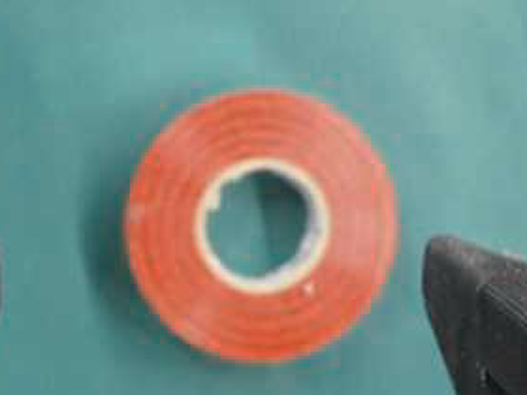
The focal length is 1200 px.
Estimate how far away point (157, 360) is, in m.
0.346
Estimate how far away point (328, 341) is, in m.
0.330
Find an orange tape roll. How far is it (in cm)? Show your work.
Position in the image: (277, 316)
Edges: (125, 226), (396, 226)
Apparent span = 396 - 125 = 271 px
True span ≈ 7.5 cm
Depth = focal length · true span / apparent span = 1200 · 7.5 / 271 = 33.2 cm
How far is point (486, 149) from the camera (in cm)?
35.3
